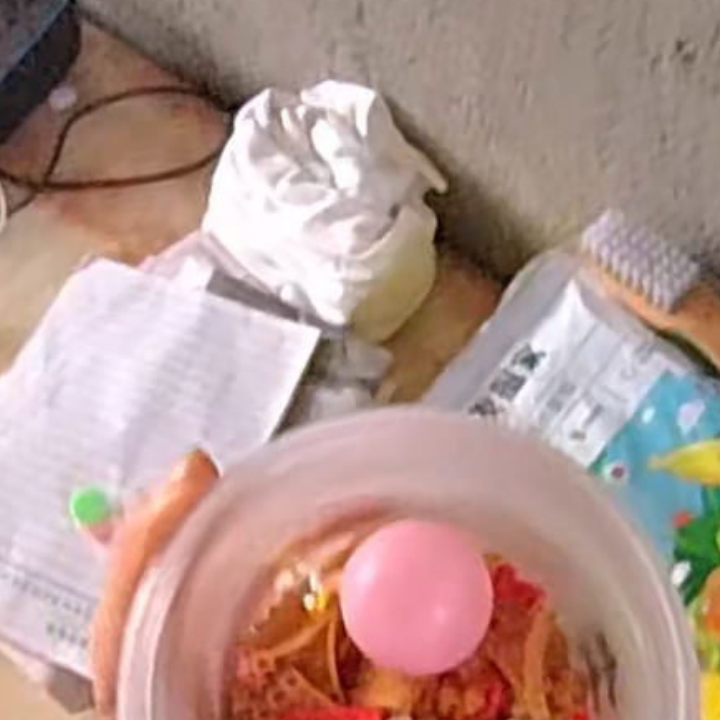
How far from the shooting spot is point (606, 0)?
2.257 ft

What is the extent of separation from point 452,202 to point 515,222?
0.05m

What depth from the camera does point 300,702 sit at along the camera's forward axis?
27.2 centimetres

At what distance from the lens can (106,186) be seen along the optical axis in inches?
38.52

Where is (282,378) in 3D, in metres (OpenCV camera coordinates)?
(-0.051, 0.012, 0.836)

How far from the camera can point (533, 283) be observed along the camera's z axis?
772 millimetres

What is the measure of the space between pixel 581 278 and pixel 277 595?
1.677ft

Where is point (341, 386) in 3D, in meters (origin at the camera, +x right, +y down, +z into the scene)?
(-0.012, 0.017, 0.836)

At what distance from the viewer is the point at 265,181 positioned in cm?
88.8

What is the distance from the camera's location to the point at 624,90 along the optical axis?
2.381 feet

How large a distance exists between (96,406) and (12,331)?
0.383 ft

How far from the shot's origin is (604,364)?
2.387 ft

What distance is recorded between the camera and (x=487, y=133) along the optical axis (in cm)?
84.3

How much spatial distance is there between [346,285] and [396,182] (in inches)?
3.26

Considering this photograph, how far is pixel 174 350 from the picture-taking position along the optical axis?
0.85 m

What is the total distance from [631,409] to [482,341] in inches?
3.95

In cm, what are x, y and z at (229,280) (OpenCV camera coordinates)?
(-9.0, -5.5, 88.7)
